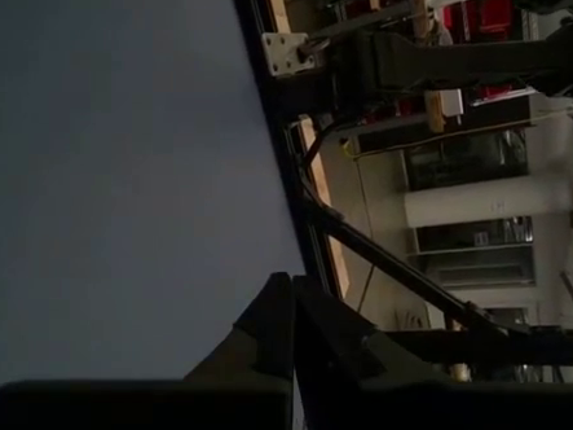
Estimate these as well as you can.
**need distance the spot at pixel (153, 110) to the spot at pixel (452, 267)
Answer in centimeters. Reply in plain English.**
Straight-line distance, the spot at pixel (153, 110) to the spot at pixel (452, 267): 501.8 cm.

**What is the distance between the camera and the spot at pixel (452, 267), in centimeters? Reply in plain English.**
Seen from the camera, the spot at pixel (452, 267) lies at a depth of 488.3 cm.

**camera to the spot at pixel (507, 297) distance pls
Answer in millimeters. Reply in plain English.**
The estimated depth of the spot at pixel (507, 297) from the camera is 4757 mm.

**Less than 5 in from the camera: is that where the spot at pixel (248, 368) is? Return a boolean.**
true

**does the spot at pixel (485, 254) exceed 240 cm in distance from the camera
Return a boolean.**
true

